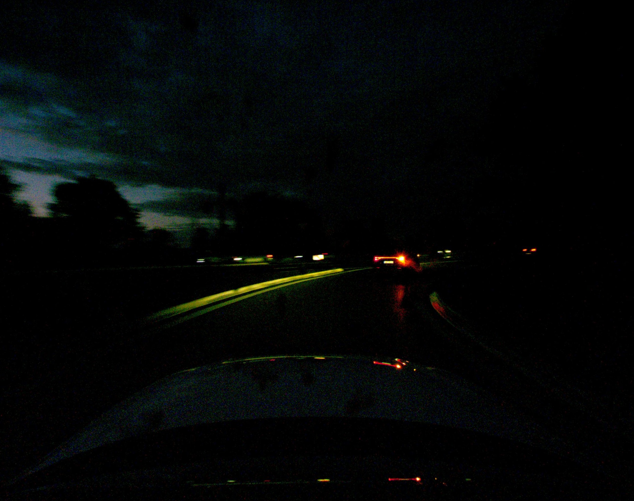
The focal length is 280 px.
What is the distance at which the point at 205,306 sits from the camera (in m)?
7.24

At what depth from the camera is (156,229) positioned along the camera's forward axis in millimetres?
47757

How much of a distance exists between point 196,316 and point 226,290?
10.2 feet

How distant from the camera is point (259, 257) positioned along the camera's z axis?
3225 centimetres

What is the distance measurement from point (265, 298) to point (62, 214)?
1609 inches

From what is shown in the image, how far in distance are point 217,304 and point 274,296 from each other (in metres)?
1.94

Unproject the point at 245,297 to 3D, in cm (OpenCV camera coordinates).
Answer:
(-233, 152, 884)

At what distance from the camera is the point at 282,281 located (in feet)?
41.5

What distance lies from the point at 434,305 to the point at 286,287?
18.6 feet

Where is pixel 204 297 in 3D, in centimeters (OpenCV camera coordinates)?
(-334, 137, 801)

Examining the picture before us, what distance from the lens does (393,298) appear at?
9048 millimetres

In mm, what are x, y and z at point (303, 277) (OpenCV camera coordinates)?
(-745, 1423, 14755)

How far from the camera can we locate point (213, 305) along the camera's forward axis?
753 centimetres

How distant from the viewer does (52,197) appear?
1313 inches

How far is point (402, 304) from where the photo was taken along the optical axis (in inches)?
316

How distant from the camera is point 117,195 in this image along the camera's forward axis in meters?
37.1
